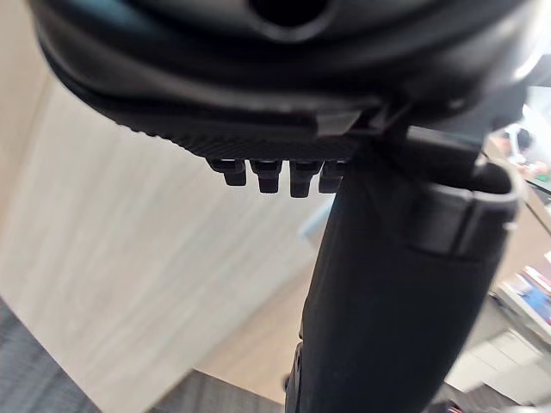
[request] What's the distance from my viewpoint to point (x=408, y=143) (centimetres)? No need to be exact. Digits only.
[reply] 5
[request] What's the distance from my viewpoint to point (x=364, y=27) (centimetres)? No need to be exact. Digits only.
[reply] 4
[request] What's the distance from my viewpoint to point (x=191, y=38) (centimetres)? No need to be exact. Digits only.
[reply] 5
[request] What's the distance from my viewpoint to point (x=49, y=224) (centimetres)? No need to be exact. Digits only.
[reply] 53
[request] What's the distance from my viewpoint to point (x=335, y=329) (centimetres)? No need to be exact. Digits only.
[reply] 6
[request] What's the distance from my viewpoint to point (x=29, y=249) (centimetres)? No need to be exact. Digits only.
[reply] 55
